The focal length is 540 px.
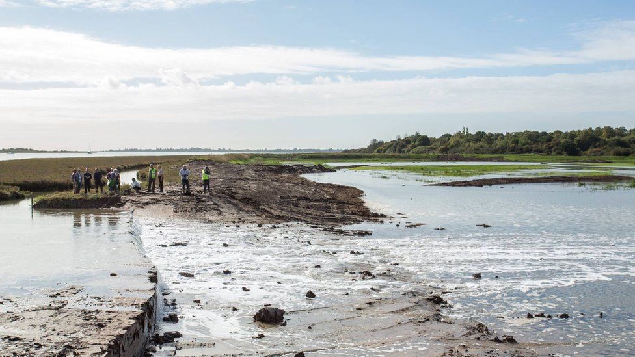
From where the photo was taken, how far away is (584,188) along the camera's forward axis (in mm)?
49344

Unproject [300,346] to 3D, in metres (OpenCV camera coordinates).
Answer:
(-0.28, 2.87, 9.13)

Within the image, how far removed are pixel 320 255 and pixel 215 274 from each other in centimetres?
413

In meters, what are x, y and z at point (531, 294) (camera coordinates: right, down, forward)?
(5.26, 2.85, 13.19)

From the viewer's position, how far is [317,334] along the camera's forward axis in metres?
9.80

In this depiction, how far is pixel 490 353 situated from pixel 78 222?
1736 centimetres

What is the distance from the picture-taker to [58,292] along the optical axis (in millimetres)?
10422

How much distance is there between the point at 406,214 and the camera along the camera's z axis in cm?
2983

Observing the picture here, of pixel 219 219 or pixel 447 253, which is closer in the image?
pixel 447 253

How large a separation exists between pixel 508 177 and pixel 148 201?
46.5 meters

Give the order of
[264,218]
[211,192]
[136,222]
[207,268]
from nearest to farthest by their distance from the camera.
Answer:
[207,268] < [136,222] < [264,218] < [211,192]

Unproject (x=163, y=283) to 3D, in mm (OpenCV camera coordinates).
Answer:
(-3701, 2520, 12883)

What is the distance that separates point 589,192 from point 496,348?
40981mm

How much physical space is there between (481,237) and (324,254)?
7.91 metres

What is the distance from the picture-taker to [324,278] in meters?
14.2

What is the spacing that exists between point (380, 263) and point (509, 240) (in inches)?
295

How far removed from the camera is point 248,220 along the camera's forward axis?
25375 millimetres

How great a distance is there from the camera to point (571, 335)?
10.1m

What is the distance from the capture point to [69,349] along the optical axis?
737 cm

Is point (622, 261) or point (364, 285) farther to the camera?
point (622, 261)

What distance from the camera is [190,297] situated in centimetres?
1202

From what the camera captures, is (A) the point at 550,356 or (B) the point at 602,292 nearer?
(A) the point at 550,356

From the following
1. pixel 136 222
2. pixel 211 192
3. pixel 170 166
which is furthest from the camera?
pixel 170 166
